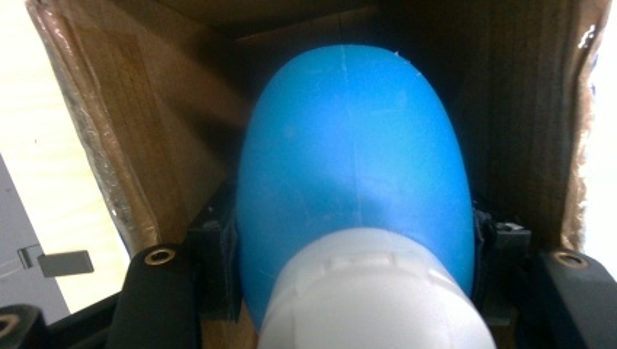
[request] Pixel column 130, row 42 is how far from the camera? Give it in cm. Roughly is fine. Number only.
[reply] 8
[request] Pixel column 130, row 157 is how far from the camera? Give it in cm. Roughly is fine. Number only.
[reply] 7
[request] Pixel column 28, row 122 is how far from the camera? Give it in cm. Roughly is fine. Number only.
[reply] 25
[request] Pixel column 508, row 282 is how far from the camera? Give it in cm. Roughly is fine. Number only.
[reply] 7
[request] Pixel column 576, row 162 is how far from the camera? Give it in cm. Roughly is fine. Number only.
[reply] 7
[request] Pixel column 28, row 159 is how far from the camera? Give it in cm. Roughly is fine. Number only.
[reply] 25
